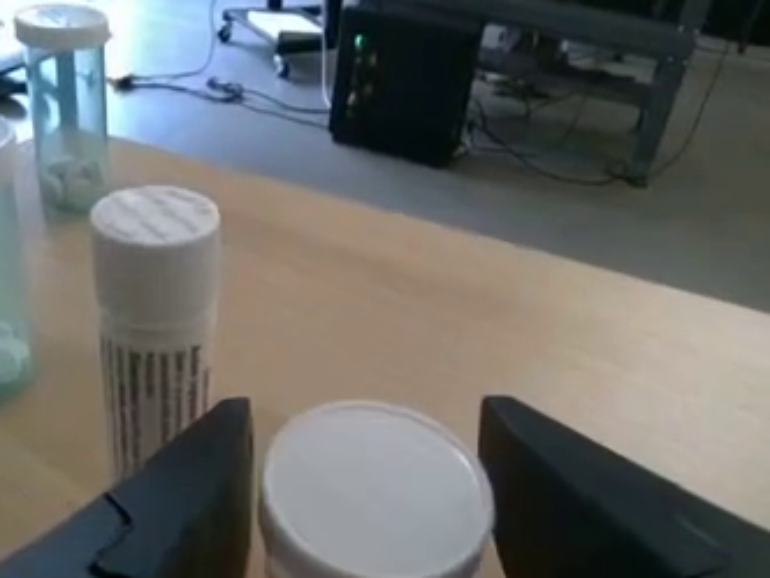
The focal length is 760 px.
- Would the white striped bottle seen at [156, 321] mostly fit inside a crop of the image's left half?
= yes
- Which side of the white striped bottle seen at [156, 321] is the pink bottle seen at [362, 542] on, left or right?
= right
